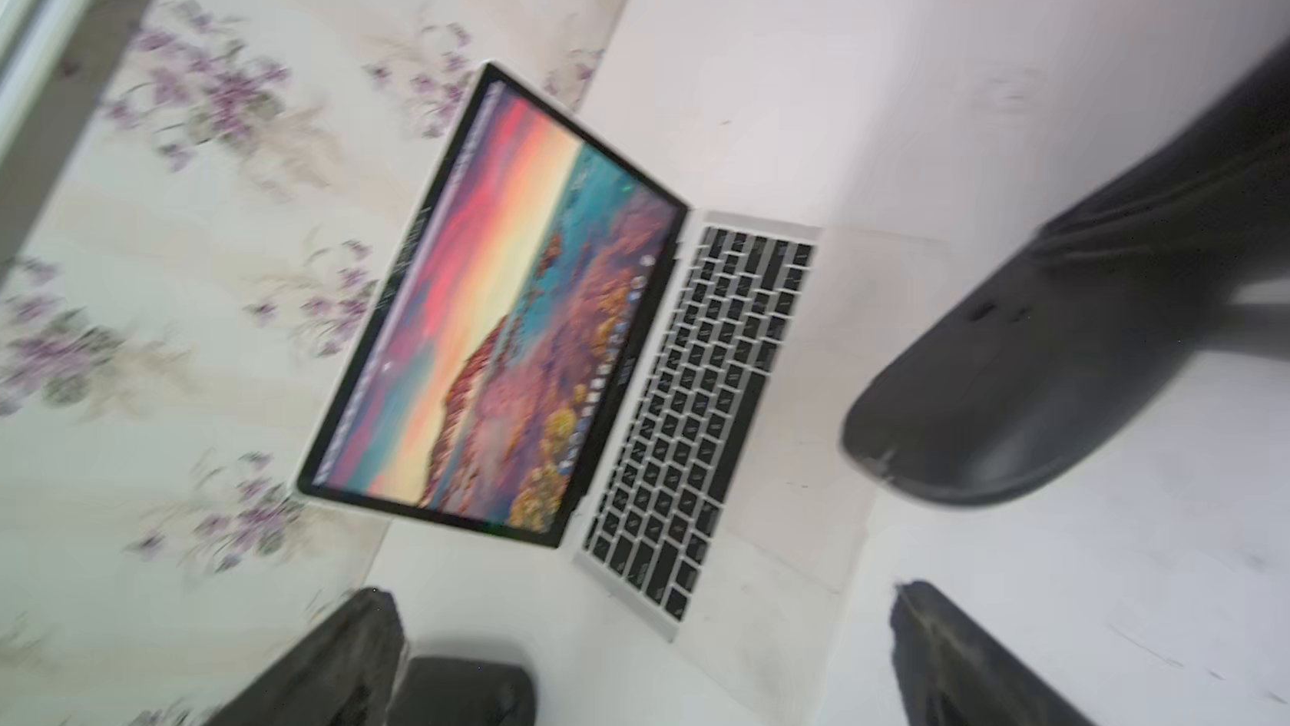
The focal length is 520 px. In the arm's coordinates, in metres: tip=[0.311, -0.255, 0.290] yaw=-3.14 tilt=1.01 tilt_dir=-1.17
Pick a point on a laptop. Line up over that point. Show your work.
Laptop: at (601, 381)
Spot straight below the gripper: (892, 578)
Offset right in the picture ≈ -0.194 m
Offset up in the picture ≈ 0.139 m
Picture right, in the arm's axes = (cos(yaw), sin(yaw)) = (cos(-3.14), sin(-3.14)) = (-1.000, -0.002)
Picture up, in the arm's axes = (-sin(yaw), cos(yaw)) = (0.002, -1.000)
Move = offset right × picture right + offset up × picture up = -0.194 × (-1.000, -0.002) + 0.139 × (0.002, -1.000) = (0.194, -0.139) m
Target = tip + move = (0.311, -0.255) + (0.194, -0.139) = (0.505, -0.394) m
Distance to move = √(0.194² + (-0.139)²) = 0.239 m
Lined up before moving (within 0.02 m)? 0.239 ≥ 0.02, so no
